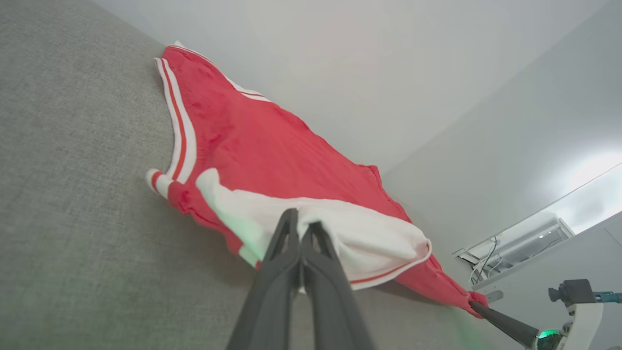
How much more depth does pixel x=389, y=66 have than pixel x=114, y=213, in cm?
43
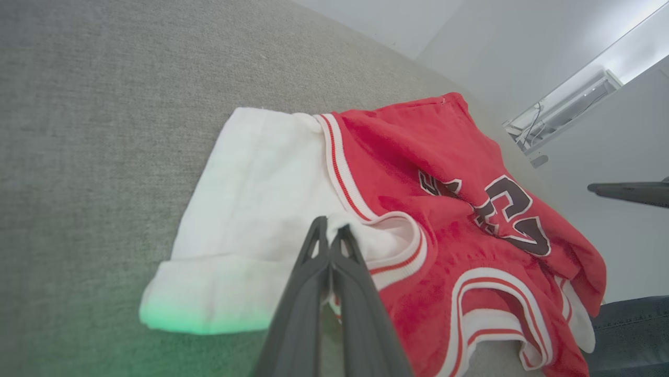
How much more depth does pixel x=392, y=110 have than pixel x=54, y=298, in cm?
16
